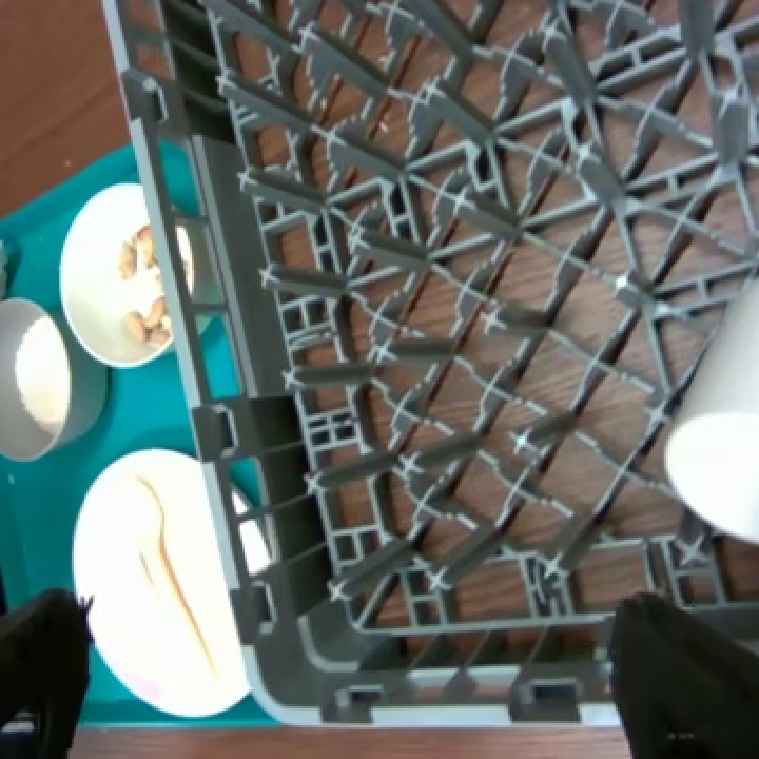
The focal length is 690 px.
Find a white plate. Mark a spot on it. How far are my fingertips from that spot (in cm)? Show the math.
Where the fingertips would meet: pixel (346, 627), depth ≈ 9.5 cm
White plate: pixel (140, 633), depth ≈ 51.0 cm
Ahead = object depth - fingertip depth = 51.0 - 9.5 = 41.5 cm
Right of the fingertips ≈ -15.5 cm
Down from the fingertips ≈ 15.8 cm
Straight-line distance = √(ahead² + right² + down²) = √(41.5² + (-15.5)² + 15.8²) = 47.0 cm
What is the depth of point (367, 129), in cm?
39.8
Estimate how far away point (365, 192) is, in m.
0.399
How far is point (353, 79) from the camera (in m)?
0.372
